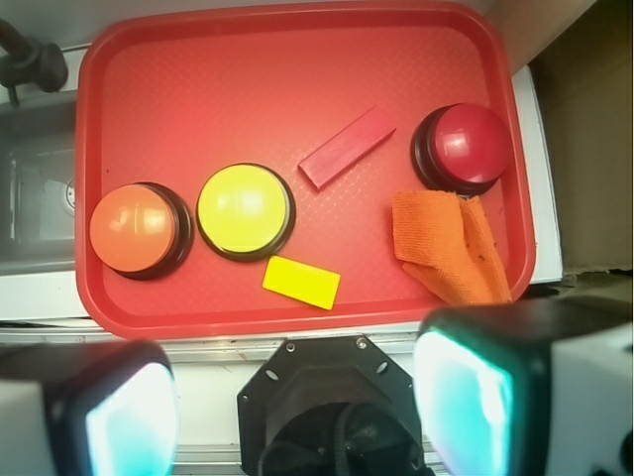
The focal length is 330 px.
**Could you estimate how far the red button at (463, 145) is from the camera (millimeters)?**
269 mm.

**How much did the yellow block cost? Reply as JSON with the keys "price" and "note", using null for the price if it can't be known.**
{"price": null, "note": "The photo doesn't show what the yellow block cost, so I can't tell."}

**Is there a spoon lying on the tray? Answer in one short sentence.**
No, there is no spoon on the tray.

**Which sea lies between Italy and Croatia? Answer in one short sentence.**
The Adriatic Sea lies between Italy and Croatia.

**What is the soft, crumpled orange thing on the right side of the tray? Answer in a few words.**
A piece of cloth

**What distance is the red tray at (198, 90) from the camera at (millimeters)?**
315 mm.

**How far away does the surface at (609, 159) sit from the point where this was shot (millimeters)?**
260 mm.

